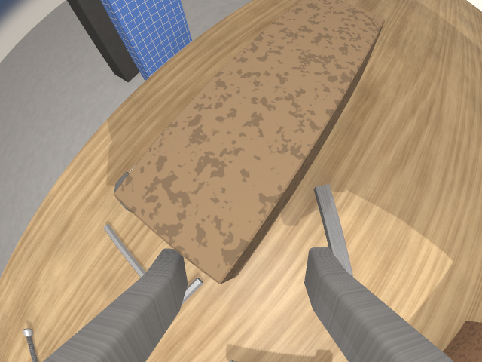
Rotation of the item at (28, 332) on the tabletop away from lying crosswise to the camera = 77°
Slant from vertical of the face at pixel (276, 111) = 90°
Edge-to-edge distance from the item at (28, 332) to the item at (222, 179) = 6.5 inches
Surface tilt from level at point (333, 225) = 0°
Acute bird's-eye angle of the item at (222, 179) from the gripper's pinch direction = 54°
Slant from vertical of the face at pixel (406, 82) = 90°
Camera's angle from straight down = 20°
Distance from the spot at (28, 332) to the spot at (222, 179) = 8.5 inches
